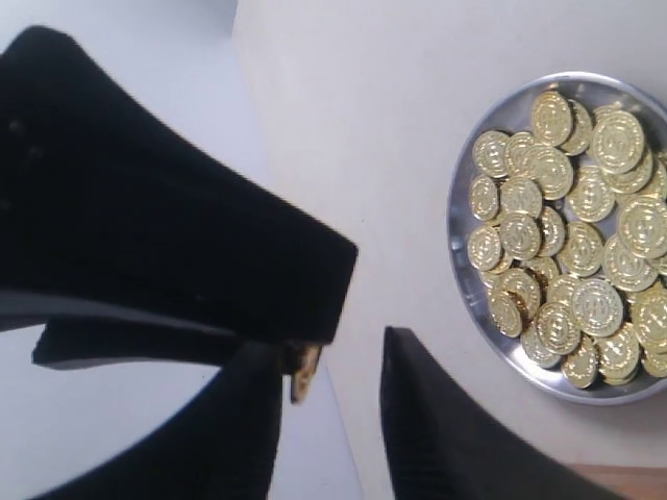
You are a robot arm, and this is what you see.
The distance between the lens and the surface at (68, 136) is 0.084 metres.
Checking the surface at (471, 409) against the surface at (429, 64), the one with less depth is the surface at (471, 409).
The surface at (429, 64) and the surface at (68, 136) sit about 0.397 metres from each other.
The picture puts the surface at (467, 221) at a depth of 0.400 metres.
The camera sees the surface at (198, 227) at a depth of 0.092 metres.
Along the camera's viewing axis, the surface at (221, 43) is 0.970 metres out.
